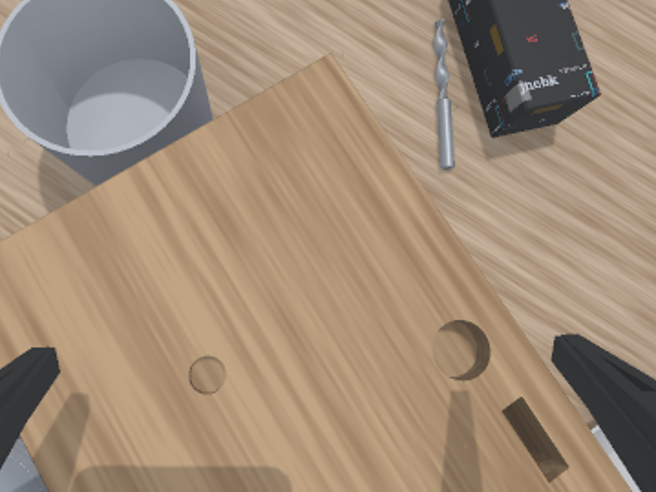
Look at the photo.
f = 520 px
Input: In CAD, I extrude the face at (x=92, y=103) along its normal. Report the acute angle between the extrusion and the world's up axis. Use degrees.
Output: 0 degrees
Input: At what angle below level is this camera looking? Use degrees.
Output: 80 degrees
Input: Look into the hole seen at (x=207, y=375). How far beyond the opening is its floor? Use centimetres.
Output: 0.3 cm
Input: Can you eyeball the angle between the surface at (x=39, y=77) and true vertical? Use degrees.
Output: 0 degrees
